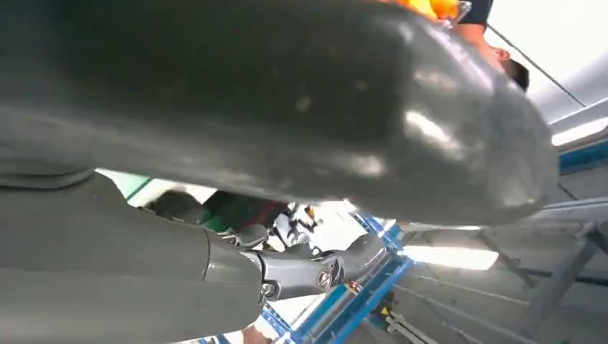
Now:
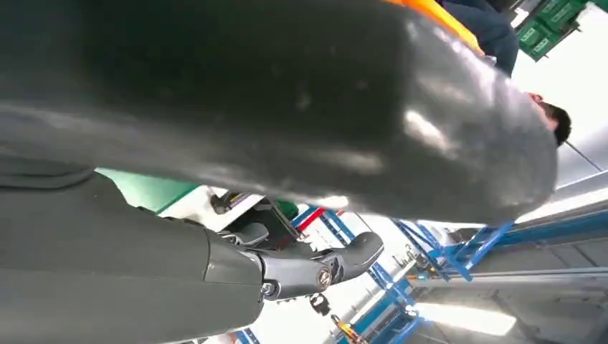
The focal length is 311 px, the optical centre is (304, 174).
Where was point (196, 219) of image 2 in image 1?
[182, 189]
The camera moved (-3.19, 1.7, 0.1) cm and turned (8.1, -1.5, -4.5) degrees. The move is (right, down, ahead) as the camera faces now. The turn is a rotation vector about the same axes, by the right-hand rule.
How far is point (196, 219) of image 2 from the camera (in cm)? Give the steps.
Match in image 1: (182, 189)
Lens distortion: small
Without the rotation = (182, 189) rotated by (-8.1, 1.5, 4.5) degrees = (187, 224)
Shift in x = 187 − 196 = -9 px, too small to triangulate
Depth ≈ 109.3 cm
